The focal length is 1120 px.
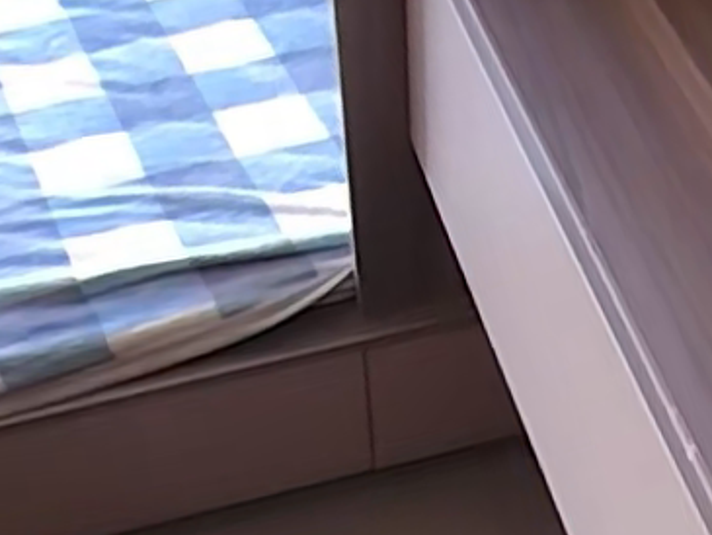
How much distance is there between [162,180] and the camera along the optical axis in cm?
110.4

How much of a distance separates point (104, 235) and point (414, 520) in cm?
45.5

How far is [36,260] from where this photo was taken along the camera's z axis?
1059mm

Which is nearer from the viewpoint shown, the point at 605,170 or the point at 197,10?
the point at 605,170

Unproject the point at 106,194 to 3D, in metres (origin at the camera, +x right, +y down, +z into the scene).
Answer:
(-0.239, -0.070, 1.090)

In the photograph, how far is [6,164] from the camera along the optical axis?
1.120m

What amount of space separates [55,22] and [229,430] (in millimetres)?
492

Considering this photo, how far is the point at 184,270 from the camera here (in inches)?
40.51

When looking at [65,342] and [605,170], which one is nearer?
[605,170]

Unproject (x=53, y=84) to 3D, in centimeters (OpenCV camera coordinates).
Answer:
(-31.5, -19.0, 119.0)

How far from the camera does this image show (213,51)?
1215mm

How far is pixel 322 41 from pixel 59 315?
41.9 cm

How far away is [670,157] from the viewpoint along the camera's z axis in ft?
1.802

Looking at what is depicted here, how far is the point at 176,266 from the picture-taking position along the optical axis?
1.031m

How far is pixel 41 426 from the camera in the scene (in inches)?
40.57

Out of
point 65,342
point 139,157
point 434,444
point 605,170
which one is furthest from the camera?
point 434,444

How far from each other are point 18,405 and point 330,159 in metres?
0.367

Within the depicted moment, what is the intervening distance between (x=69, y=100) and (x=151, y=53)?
0.322 ft

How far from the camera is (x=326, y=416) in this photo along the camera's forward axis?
45.04 inches

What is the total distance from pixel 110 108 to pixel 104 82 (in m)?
0.036

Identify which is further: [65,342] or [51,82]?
[51,82]

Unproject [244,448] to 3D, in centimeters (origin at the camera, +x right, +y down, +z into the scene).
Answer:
(-11.3, 18.4, 114.8)

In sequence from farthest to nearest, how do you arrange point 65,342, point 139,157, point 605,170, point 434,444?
point 434,444 → point 139,157 → point 65,342 → point 605,170
